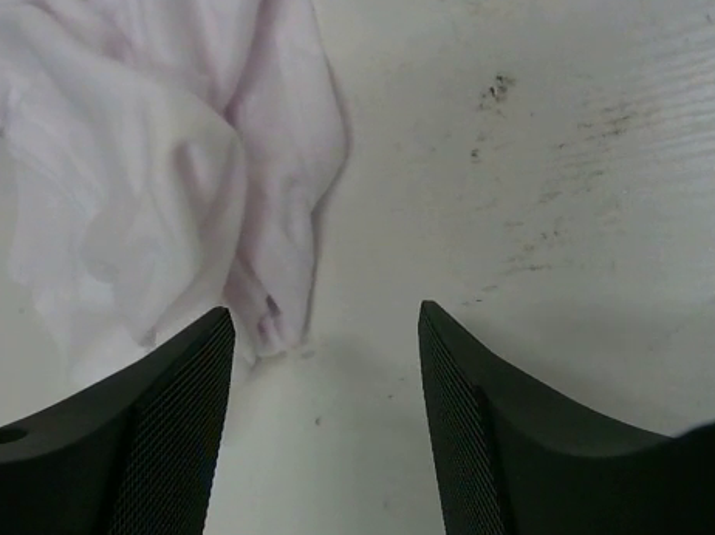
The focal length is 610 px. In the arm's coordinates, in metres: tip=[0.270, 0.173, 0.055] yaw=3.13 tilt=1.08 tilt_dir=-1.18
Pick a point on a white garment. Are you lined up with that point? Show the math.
White garment: pixel (178, 121)
Going straight down, the gripper lands at: (407, 310)
Error right in the image ≈ -0.038 m
Error up in the image ≈ 0.053 m
Image right, in the arm's axes = (cos(yaw), sin(yaw)) = (cos(3.13), sin(3.13)) = (-1.000, 0.012)
Image up, in the arm's axes = (-sin(yaw), cos(yaw)) = (-0.012, -1.000)
Move = error right * image right + error up * image up = -0.038 * (-1.000, 0.012) + 0.053 * (-0.012, -1.000) = (0.037, -0.053) m
New position = tip + move = (0.270, 0.173) + (0.037, -0.053) = (0.307, 0.120) m
Distance to move = sqrt(0.037^2 + (-0.053)^2) = 0.065 m
Lined up (within 0.02 m)? 0.065 >= 0.02, so no
